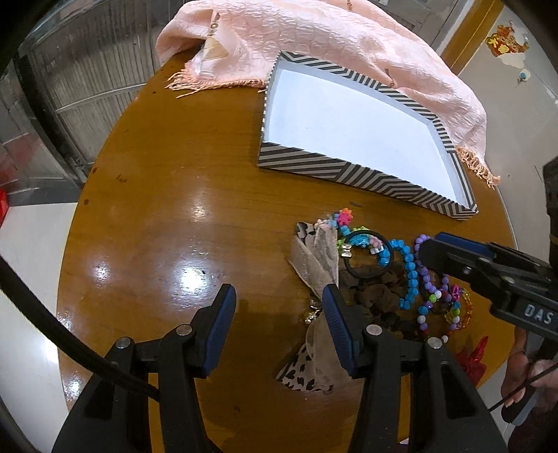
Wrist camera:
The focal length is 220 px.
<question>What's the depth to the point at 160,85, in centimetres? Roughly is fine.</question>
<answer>The camera is 23 cm from the point at 160,85.</answer>
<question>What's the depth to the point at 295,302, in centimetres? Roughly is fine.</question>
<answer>The camera is 16 cm from the point at 295,302.</answer>
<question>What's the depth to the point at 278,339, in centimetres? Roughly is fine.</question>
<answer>The camera is 15 cm from the point at 278,339.</answer>
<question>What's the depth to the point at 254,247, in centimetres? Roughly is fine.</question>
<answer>The camera is 17 cm from the point at 254,247.</answer>
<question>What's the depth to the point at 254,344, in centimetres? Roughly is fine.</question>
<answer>The camera is 15 cm from the point at 254,344.</answer>
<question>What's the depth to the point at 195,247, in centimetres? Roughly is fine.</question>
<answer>The camera is 17 cm from the point at 195,247.</answer>
